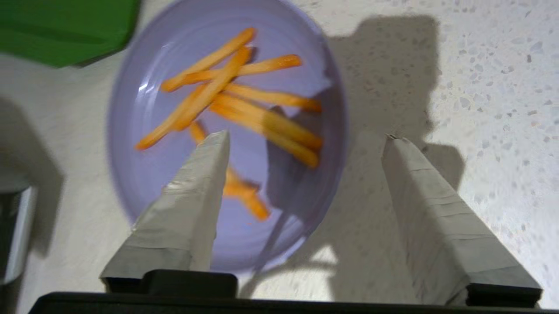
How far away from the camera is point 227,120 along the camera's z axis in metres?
0.211

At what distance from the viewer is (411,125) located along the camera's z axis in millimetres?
170

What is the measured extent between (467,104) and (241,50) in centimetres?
15.0

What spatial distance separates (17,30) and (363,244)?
39.2 cm

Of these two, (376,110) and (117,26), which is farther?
(117,26)

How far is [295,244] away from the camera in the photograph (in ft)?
0.577

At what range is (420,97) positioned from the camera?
0.168 metres

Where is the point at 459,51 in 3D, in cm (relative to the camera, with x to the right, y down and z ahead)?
(10.3, -6.1, 16.0)

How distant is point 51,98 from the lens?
285 mm

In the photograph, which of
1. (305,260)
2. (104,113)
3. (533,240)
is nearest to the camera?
(533,240)

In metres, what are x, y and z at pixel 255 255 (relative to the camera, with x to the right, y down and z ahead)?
(-0.017, 0.068, 0.193)

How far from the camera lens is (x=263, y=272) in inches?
8.06

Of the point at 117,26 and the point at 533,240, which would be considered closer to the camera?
the point at 533,240

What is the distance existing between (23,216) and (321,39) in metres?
0.318

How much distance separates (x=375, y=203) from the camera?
17.6cm

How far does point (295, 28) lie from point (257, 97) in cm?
5.3

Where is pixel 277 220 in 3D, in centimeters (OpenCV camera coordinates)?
(-0.2, 4.3, 19.3)

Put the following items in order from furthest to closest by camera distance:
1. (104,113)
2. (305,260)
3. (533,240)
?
(104,113), (305,260), (533,240)

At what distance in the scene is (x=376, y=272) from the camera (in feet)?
0.577

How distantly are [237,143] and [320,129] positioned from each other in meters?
0.063

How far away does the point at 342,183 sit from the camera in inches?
7.23

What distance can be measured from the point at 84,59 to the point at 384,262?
289mm

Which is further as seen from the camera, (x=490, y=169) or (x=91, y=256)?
(x=91, y=256)
